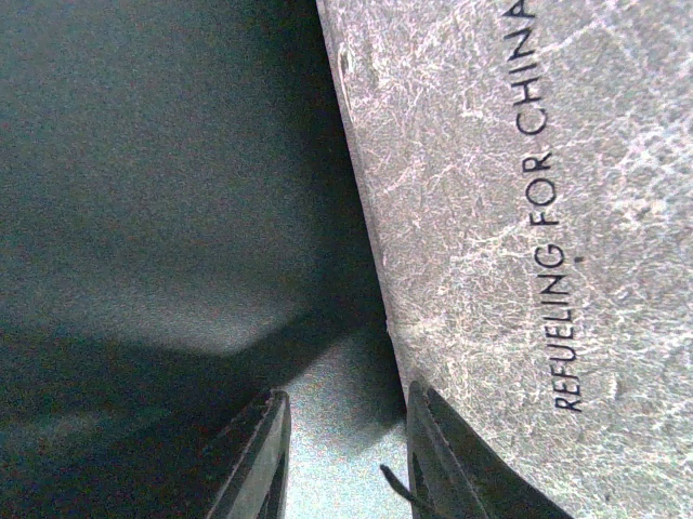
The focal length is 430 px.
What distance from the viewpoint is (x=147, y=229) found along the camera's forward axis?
7.5 centimetres

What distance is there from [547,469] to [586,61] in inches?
3.04

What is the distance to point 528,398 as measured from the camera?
0.274 ft

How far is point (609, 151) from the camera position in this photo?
0.058 m

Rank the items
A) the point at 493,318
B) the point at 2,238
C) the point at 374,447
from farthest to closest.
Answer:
the point at 374,447, the point at 493,318, the point at 2,238

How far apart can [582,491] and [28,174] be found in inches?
4.47

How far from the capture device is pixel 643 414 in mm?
70

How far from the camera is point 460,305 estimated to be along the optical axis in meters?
0.086

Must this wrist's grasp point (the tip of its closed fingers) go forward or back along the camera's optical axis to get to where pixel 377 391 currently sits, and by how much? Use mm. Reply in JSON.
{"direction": "forward", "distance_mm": 23}

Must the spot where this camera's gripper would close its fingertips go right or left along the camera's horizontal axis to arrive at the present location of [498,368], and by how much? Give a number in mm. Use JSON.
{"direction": "right", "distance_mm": 30}

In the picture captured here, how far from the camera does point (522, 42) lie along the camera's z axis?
0.060 m

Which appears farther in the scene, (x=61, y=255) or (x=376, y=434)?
(x=376, y=434)

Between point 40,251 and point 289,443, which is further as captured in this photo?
point 289,443

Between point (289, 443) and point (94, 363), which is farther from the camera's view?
point (289, 443)

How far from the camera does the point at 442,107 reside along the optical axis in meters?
0.071

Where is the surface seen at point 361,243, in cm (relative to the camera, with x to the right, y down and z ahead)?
(0.4, -0.5, 11.0)

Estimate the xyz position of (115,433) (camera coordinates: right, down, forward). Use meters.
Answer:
(-0.041, 0.030, 0.074)

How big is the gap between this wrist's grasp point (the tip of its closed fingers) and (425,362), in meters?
0.020

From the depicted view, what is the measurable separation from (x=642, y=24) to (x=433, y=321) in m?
0.061

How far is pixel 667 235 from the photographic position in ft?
0.190

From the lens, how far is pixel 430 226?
0.083m

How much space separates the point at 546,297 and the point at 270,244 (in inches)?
2.19

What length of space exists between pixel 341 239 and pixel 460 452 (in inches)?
2.28

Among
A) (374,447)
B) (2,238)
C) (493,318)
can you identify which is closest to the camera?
(2,238)

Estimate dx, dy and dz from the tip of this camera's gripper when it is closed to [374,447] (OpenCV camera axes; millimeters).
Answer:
(7, 19, 24)

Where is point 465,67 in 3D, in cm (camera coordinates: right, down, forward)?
(1.9, -3.1, 6.6)

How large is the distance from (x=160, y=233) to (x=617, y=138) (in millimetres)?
74
